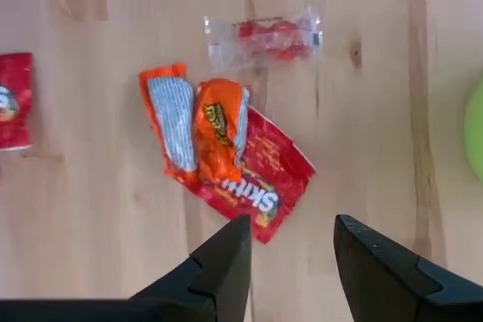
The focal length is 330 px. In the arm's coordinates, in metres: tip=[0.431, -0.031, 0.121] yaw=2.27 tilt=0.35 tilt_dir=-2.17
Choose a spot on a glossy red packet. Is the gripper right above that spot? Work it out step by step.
Glossy red packet: pixel (262, 196)
Spot straight below the gripper: (302, 200)
Error right in the image ≈ -0.027 m
Error up in the image ≈ 0.003 m
Image right, in the arm's axes = (cos(yaw), sin(yaw)) = (cos(2.27), sin(2.27)) = (-0.644, 0.765)
Image up, in the arm's axes = (-sin(yaw), cos(yaw)) = (-0.765, -0.644)
Move = error right × image right + error up × image up = -0.027 × (-0.644, 0.765) + 0.003 × (-0.765, -0.644) = (0.015, -0.023) m
Goal = tip + move = (0.431, -0.031) + (0.015, -0.023) = (0.446, -0.054) m
Distance to move = √(0.015² + (-0.023)²) = 0.027 m
Lined up (within 0.02 m)? 0.027 ≥ 0.02, so no
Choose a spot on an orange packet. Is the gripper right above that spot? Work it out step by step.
Orange packet: pixel (222, 95)
Spot straight below the gripper: (302, 200)
Error right in the image ≈ -0.052 m
Error up in the image ≈ 0.070 m
Image right, in the arm's axes = (cos(yaw), sin(yaw)) = (cos(2.27), sin(2.27)) = (-0.644, 0.765)
Image up, in the arm's axes = (-sin(yaw), cos(yaw)) = (-0.765, -0.644)
Move = error right × image right + error up × image up = -0.052 × (-0.644, 0.765) + 0.070 × (-0.765, -0.644) = (-0.020, -0.085) m
Goal = tip + move = (0.431, -0.031) + (-0.020, -0.085) = (0.411, -0.116) m
Distance to move = √((-0.020)² + (-0.085)²) = 0.087 m
Lined up (within 0.02 m)? 0.087 ≥ 0.02, so no
